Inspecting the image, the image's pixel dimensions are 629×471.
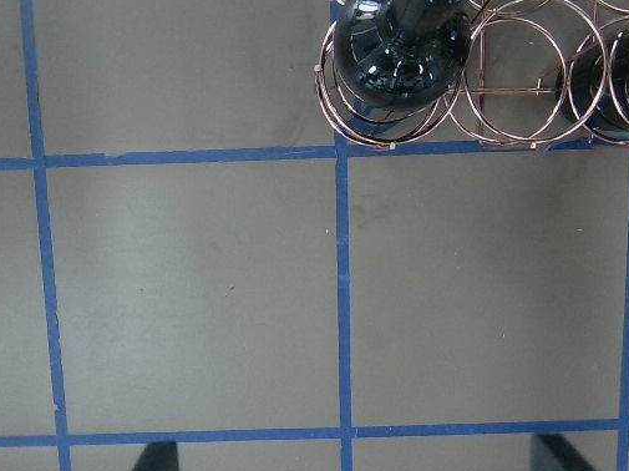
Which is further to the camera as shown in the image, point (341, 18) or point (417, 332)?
point (417, 332)

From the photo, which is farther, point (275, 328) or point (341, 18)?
point (275, 328)

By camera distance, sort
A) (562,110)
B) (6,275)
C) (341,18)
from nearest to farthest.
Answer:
(341,18) < (562,110) < (6,275)

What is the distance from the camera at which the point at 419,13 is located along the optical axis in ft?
0.744

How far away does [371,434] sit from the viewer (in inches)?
19.50

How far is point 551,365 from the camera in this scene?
0.486 metres

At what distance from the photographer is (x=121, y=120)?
459mm

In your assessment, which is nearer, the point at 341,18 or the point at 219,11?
the point at 341,18

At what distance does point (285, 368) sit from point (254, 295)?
6.8 centimetres

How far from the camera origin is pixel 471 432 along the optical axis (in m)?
0.495

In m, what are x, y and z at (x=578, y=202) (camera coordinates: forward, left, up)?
(0.466, -0.214, 0.027)

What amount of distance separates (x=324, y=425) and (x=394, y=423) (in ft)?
0.196

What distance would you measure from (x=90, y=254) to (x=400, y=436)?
30.3cm

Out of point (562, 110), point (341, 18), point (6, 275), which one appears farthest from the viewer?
point (6, 275)

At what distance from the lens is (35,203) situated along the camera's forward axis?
46.8 cm

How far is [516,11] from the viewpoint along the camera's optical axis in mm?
447

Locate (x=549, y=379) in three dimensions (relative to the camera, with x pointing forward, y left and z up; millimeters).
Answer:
(487, -199, -122)

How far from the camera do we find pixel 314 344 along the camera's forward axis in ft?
1.589

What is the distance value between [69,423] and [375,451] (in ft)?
0.870

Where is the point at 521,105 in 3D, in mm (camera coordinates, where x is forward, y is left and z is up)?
(456, -164, 103)

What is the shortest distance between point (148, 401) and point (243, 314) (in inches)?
4.44

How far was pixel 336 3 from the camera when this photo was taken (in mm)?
446

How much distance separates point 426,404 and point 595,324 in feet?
0.512
